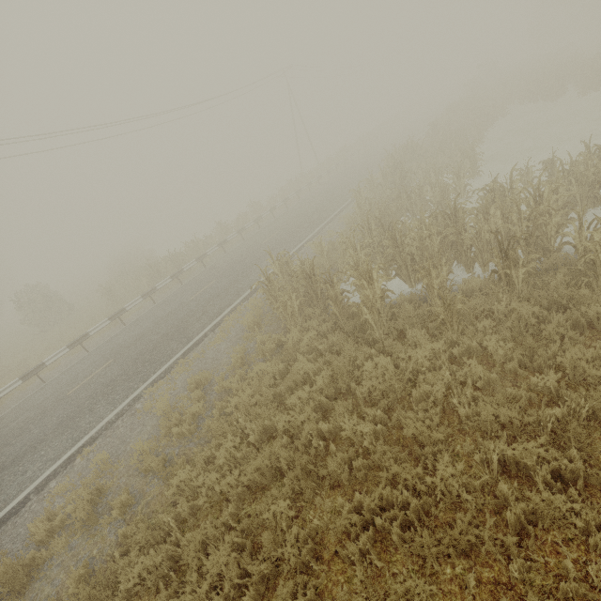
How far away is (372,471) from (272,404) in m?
2.34

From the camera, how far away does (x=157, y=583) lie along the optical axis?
4.36 meters

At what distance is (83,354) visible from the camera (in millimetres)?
14883

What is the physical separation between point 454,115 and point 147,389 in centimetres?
3022

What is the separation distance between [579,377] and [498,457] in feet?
6.14

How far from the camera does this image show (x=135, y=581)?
4.31m

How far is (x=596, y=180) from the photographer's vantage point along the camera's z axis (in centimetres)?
751

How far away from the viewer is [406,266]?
8.23m

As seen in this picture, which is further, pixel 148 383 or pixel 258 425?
pixel 148 383

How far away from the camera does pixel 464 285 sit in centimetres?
750

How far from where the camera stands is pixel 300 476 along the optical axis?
4.41 m

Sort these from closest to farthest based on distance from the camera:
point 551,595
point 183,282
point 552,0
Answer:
1. point 551,595
2. point 183,282
3. point 552,0

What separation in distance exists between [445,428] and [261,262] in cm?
1191

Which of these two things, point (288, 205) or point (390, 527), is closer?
point (390, 527)

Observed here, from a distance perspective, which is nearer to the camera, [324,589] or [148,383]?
[324,589]

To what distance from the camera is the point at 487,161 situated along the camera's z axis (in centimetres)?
1730

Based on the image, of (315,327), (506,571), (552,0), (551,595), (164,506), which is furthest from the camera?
(552,0)

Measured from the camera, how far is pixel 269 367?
7.18m

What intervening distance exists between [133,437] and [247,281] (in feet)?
24.7

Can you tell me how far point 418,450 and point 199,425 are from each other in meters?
4.74

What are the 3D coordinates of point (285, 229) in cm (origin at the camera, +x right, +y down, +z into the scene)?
(-97, -442, 1873)

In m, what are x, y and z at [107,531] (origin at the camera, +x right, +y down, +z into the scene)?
(-3.50, 4.20, 5.45)

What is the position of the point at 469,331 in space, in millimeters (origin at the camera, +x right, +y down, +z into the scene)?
(3184, 594, 5676)
